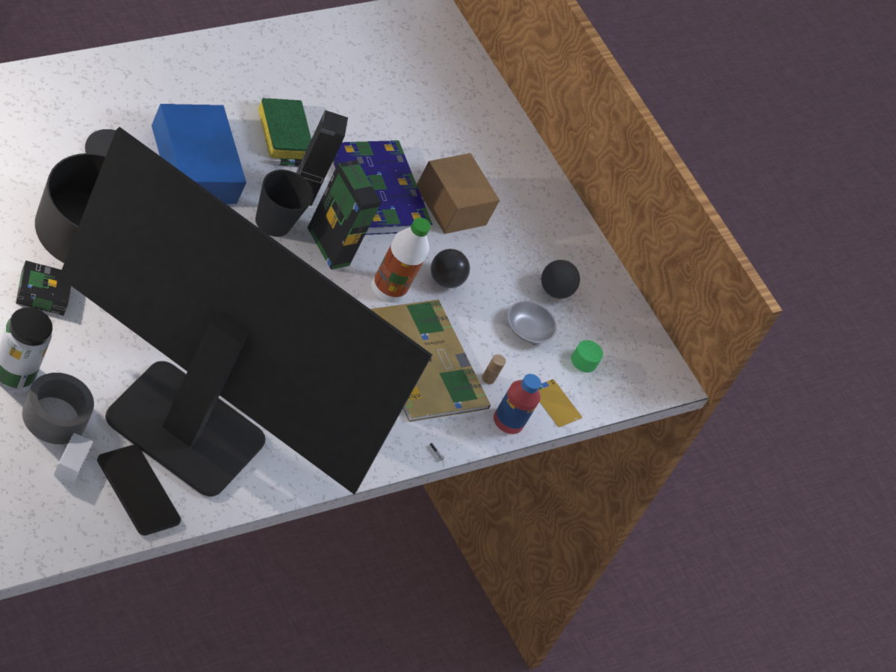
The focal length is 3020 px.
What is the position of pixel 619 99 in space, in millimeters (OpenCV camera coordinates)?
(294, -406, 5183)

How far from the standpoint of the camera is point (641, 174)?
203.67 inches

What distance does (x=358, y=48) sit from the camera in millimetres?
5377

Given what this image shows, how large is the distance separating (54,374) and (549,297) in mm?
947

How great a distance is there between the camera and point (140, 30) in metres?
6.467

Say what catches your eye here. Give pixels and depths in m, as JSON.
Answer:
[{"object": "jar", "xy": [24, 346], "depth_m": 4.573}, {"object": "phone", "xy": [139, 490], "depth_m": 4.607}]

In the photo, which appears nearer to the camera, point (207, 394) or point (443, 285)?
point (207, 394)

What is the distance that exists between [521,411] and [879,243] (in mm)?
2162

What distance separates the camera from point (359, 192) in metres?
4.920

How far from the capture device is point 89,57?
16.859 ft

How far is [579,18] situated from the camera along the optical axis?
523.6cm

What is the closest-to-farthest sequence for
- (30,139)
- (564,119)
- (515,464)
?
(30,139) < (564,119) < (515,464)

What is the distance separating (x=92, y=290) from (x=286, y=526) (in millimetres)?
1255

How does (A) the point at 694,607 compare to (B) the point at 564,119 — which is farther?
(A) the point at 694,607

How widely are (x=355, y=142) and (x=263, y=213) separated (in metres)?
0.282

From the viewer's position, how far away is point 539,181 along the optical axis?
5325 mm

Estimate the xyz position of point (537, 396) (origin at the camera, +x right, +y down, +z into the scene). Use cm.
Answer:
(14.6, 9.9, 489.5)

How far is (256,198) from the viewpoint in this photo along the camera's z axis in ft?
16.636
